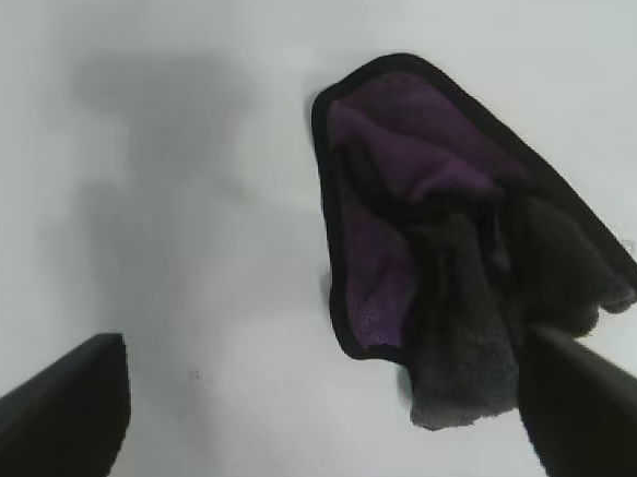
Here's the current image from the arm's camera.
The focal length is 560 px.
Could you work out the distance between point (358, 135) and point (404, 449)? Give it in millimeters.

Looks like 140 millimeters.

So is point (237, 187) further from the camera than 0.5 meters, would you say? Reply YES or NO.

NO

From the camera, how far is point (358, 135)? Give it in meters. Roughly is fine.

It's roughly 0.24 meters from the lens.

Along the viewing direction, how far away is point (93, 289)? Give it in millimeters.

The camera is 292 millimeters from point (93, 289).

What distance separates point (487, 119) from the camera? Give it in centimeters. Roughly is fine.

Close to 24 centimeters.

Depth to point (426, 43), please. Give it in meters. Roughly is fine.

Maybe 0.25 meters.

